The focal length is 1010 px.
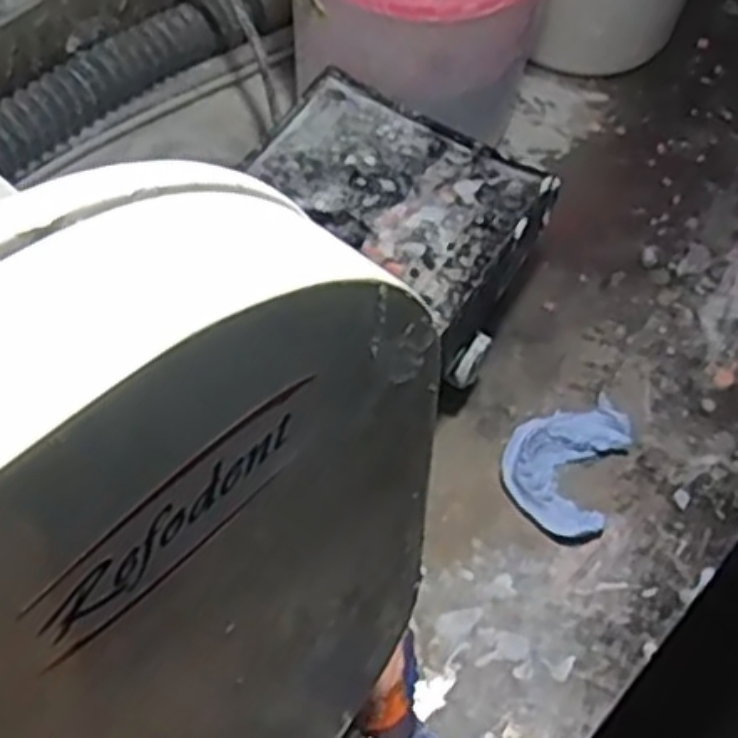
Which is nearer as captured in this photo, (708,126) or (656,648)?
(656,648)

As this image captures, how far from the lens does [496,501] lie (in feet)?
1.841

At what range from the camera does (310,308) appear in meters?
0.197

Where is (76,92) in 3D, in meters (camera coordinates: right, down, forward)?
(-0.183, -0.173, 0.627)

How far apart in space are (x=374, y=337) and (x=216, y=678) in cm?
11.8

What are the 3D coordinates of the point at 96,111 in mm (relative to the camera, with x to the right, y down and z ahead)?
(-174, -165, 640)

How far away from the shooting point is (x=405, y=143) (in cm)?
57.9

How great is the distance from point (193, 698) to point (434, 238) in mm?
322

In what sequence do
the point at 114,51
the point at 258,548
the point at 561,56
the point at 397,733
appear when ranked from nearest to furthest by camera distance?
1. the point at 258,548
2. the point at 397,733
3. the point at 114,51
4. the point at 561,56

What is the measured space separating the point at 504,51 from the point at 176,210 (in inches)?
17.70

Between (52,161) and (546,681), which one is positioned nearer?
(546,681)

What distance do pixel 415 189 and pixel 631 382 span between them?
0.177m

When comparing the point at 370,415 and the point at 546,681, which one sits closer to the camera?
the point at 370,415

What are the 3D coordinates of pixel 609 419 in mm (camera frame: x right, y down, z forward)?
(137, 28, 570)

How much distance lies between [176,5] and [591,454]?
406mm

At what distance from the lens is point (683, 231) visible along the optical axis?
667 millimetres

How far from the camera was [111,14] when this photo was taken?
2.128 feet

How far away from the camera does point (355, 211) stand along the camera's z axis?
21.71 inches

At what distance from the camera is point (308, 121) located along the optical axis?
1.908ft

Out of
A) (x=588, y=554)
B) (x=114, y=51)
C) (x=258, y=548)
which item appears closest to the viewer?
(x=258, y=548)

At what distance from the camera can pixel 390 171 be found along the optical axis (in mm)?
568

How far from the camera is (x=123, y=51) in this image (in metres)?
0.643

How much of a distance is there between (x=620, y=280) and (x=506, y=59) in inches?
6.17
